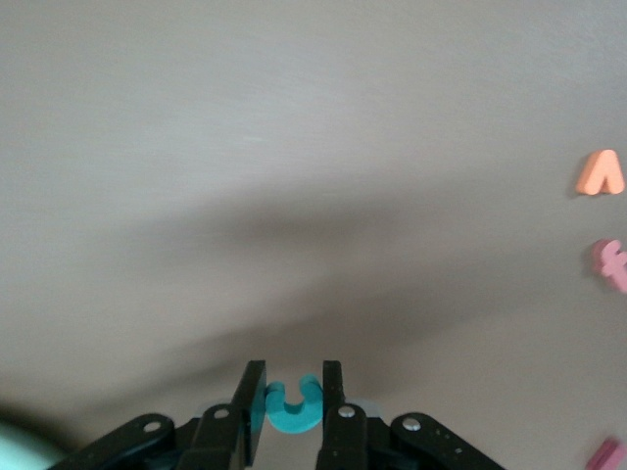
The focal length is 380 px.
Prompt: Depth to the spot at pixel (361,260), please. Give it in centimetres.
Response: about 20.5 cm

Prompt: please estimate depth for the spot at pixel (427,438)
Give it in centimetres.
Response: about 10.2 cm

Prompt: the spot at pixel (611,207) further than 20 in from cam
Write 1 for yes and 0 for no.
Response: 0

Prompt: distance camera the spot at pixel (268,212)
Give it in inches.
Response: about 7.7 in

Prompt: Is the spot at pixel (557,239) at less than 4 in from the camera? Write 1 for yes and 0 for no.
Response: 0

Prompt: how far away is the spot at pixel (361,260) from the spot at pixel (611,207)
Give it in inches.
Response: about 5.9 in

